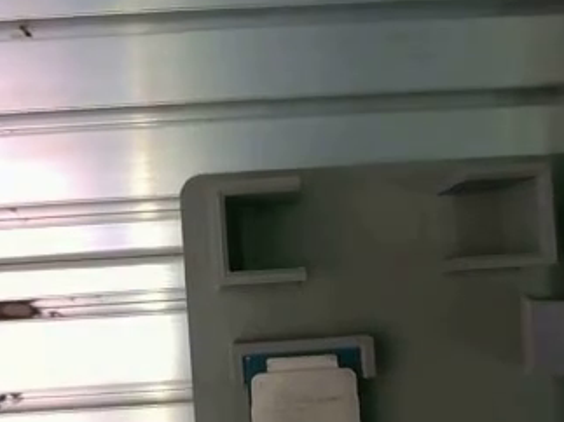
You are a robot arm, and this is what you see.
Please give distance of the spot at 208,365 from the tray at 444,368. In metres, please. about 0.099 m
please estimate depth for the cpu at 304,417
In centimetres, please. about 26.9 cm
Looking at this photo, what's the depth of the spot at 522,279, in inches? about 11.5 in
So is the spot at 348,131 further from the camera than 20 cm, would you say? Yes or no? yes
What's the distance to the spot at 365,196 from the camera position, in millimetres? about 292 mm
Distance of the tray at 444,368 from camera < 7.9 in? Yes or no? no
